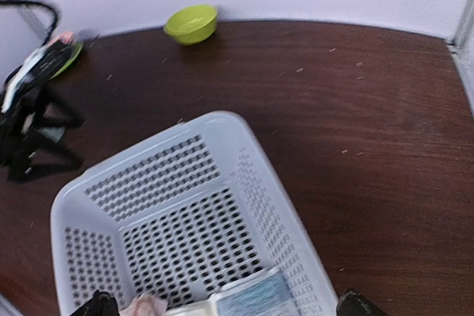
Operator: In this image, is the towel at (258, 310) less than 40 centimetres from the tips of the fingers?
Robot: Yes
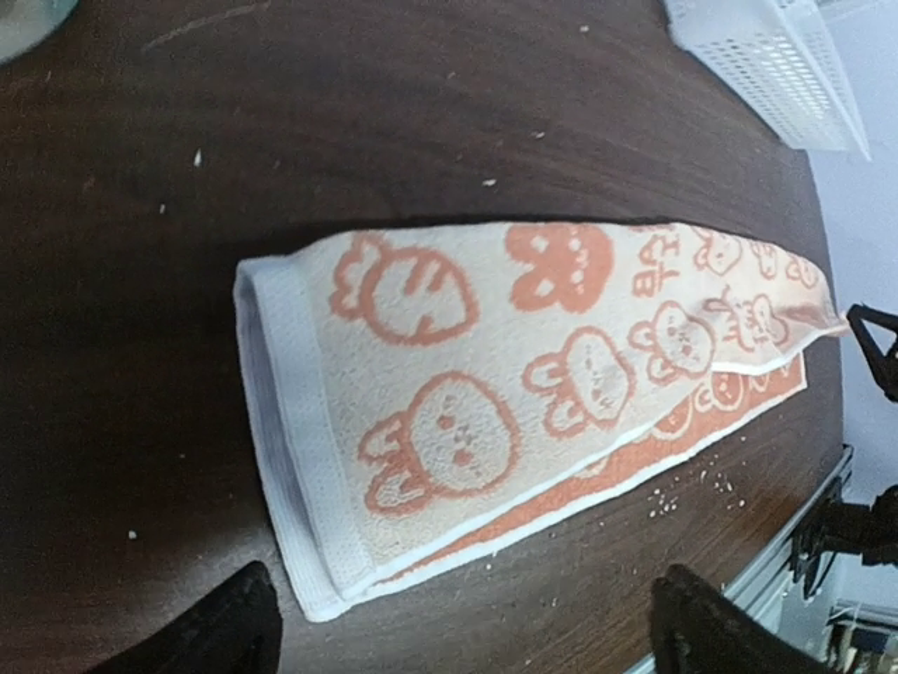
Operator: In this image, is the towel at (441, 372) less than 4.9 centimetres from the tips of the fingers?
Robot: No
